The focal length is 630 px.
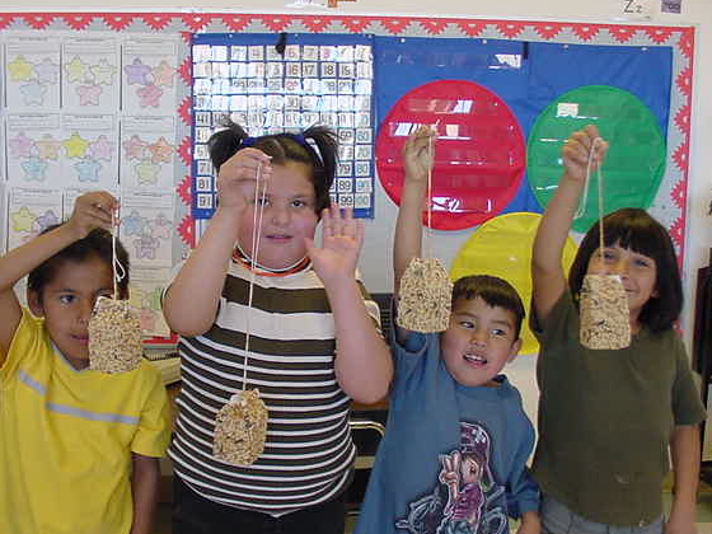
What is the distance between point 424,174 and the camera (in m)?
1.12

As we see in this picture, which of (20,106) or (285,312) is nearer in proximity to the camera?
(285,312)

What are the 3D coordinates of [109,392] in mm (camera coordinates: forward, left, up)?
(1198, 467, -238)

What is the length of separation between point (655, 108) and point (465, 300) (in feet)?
5.94

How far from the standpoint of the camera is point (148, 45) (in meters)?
2.35

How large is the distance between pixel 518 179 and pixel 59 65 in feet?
5.93

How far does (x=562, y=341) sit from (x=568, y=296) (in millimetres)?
89

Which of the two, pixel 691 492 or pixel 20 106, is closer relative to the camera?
pixel 691 492

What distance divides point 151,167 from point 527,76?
4.92 feet

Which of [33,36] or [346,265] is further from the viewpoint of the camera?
[33,36]

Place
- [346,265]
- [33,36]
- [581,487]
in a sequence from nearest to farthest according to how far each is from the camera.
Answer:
[346,265] → [581,487] → [33,36]

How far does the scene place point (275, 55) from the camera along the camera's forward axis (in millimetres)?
2382

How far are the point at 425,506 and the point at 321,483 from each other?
197 millimetres

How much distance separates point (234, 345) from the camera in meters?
1.06

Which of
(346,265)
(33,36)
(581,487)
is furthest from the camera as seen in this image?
(33,36)

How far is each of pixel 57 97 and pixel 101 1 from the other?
0.39 meters

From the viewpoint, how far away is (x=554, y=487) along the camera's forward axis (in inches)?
49.9

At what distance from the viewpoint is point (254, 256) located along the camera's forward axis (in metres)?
1.05

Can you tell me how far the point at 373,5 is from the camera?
94.6 inches

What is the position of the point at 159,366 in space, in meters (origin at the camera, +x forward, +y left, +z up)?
(2.02, 0.63, -0.32)

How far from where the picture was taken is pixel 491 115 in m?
2.49

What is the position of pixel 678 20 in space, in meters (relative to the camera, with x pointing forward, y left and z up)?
(2.56, -1.30, 0.99)

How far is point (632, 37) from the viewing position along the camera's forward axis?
2.53 metres
